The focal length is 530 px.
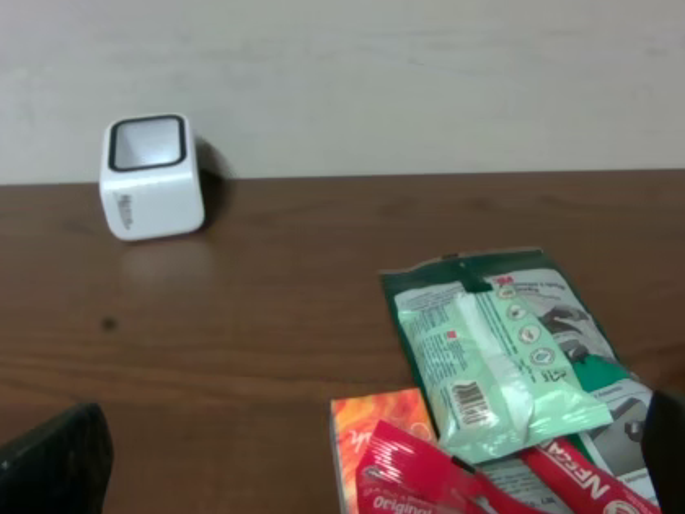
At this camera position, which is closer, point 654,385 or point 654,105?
point 654,385

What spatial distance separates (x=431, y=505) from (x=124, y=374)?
0.754 feet

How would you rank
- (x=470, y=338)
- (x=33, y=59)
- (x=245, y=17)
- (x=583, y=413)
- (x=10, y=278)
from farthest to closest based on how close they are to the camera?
(x=33, y=59), (x=245, y=17), (x=10, y=278), (x=470, y=338), (x=583, y=413)

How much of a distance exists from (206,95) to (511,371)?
1.506ft

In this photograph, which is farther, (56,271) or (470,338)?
(56,271)

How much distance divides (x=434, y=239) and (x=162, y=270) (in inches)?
9.57

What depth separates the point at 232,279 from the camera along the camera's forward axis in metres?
0.447

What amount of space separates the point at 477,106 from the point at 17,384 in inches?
19.15

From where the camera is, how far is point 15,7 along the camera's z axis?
21.74 inches

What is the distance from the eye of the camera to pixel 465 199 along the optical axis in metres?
0.545

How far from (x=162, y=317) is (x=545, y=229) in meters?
0.343

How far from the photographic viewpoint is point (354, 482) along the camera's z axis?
24.5cm

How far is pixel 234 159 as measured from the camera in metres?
0.624

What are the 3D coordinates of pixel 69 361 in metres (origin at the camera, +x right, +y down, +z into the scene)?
(-0.188, 0.072, 0.374)

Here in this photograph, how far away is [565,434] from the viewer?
251 millimetres

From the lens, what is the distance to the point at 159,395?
340 millimetres

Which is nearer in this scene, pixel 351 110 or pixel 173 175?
pixel 173 175

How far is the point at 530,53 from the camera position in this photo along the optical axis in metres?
0.535

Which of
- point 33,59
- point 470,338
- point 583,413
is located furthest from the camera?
point 33,59

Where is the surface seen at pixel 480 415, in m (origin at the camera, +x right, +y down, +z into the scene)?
(0.067, 0.077, 0.254)

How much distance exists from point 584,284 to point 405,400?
8.09 inches

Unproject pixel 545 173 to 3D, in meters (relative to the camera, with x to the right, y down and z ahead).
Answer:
(0.232, -0.095, 0.590)

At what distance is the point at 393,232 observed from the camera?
497 millimetres
